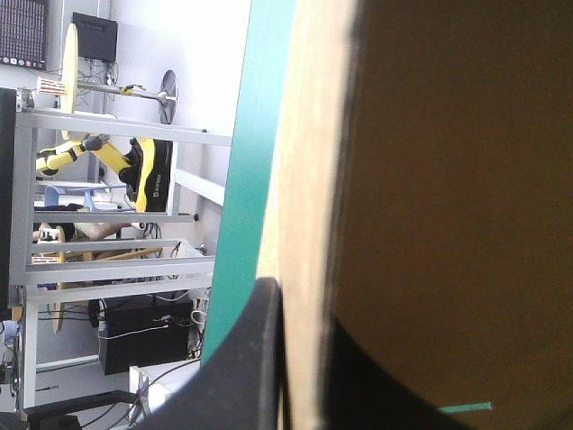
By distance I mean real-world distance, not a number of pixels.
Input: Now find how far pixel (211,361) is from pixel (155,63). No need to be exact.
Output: Close to 299 cm.
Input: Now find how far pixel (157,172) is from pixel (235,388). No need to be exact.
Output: Close to 220 cm.
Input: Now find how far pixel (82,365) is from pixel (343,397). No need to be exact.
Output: Close to 271 cm.
